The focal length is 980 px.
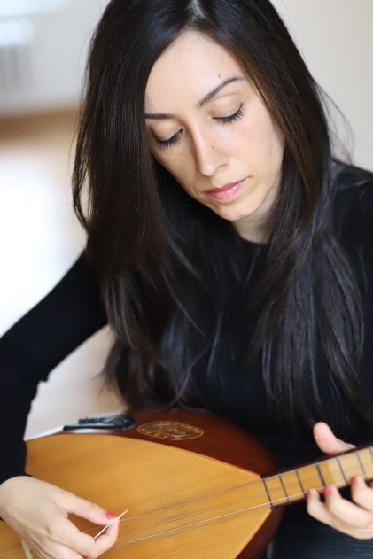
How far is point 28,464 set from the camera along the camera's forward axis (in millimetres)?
1261

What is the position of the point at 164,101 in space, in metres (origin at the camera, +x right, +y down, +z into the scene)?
(-0.02, -0.19, 1.04)

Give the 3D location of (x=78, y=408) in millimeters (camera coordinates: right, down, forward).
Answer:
(-274, 328, 2523)

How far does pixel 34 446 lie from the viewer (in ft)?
4.19

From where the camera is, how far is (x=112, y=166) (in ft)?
3.61

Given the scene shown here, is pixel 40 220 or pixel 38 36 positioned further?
pixel 38 36

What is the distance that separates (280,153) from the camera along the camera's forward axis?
110 cm

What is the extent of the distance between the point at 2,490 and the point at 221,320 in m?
0.34

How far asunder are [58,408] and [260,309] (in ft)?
4.70

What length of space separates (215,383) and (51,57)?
14.2ft

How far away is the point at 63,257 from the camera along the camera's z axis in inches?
139

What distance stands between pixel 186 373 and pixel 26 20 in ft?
14.2

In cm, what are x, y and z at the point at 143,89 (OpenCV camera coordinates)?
(-5, -20, 103)

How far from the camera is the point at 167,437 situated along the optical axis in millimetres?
1168

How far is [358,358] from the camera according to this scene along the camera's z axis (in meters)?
1.13

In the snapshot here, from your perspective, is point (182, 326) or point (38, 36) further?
point (38, 36)

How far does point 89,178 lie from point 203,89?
19 centimetres

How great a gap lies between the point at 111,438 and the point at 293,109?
454 millimetres

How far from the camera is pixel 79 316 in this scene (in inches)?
51.8

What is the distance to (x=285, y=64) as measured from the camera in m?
1.05

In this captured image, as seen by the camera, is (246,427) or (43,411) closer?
(246,427)

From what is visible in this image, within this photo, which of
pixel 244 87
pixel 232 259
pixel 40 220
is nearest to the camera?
pixel 244 87

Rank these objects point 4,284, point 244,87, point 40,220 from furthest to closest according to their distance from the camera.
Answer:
point 40,220 → point 4,284 → point 244,87
